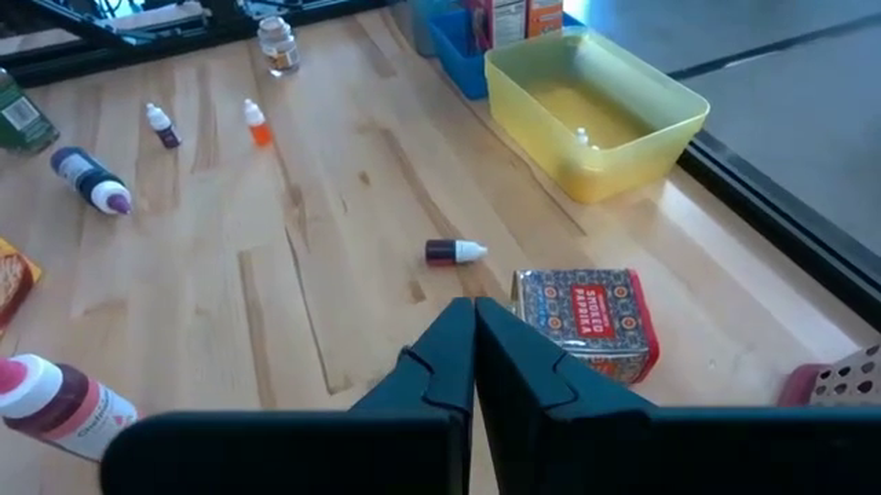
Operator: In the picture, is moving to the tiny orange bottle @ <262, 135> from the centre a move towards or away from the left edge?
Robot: towards
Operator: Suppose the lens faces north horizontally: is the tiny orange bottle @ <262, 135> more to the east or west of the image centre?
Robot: west
